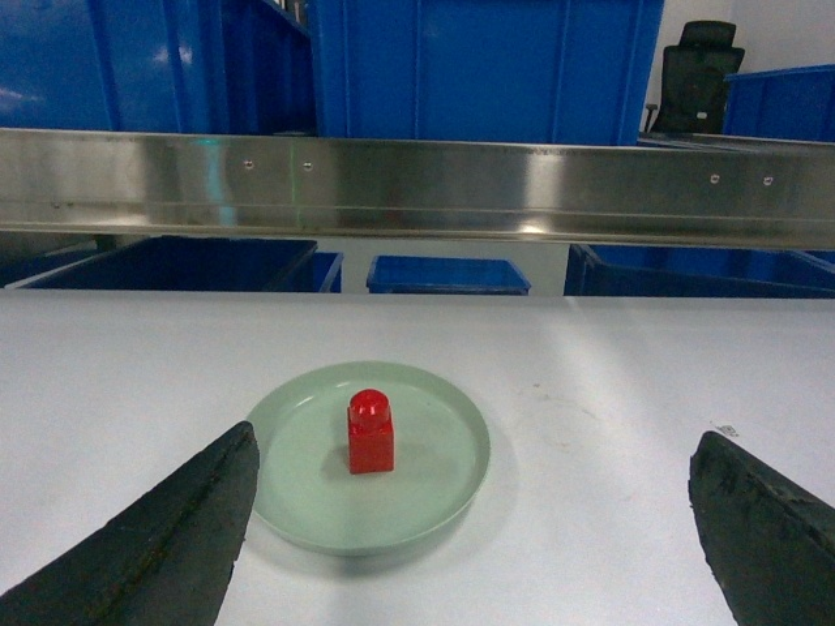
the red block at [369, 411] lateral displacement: left by 50 mm
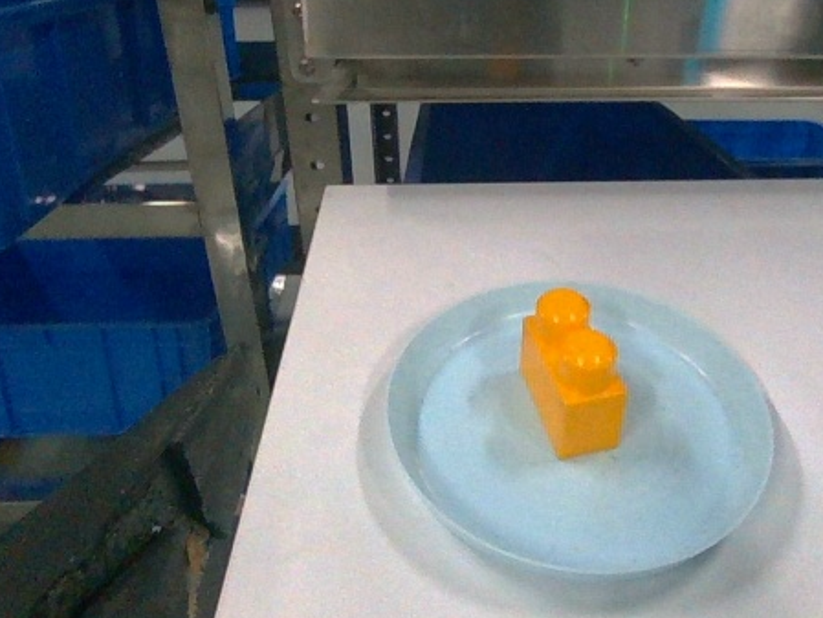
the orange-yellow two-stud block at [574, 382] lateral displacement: right by 30 mm
